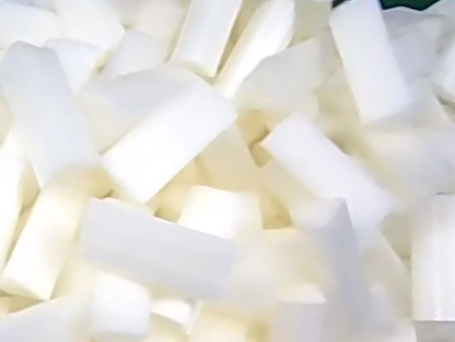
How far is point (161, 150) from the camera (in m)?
0.205
